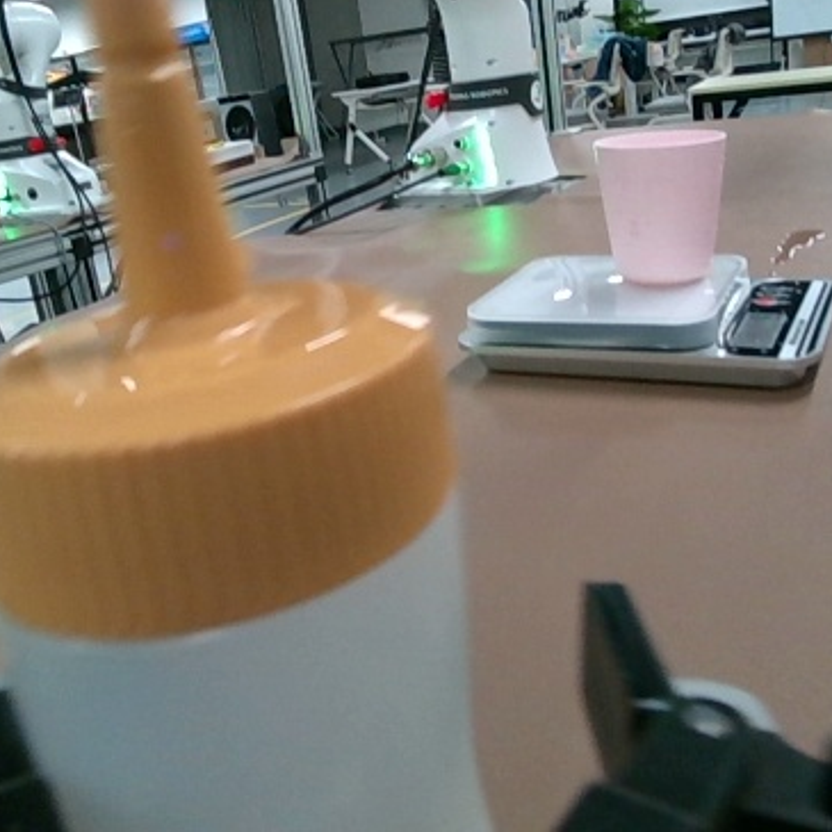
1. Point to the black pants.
No black pants in this image.
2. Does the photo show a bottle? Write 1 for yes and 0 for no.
1
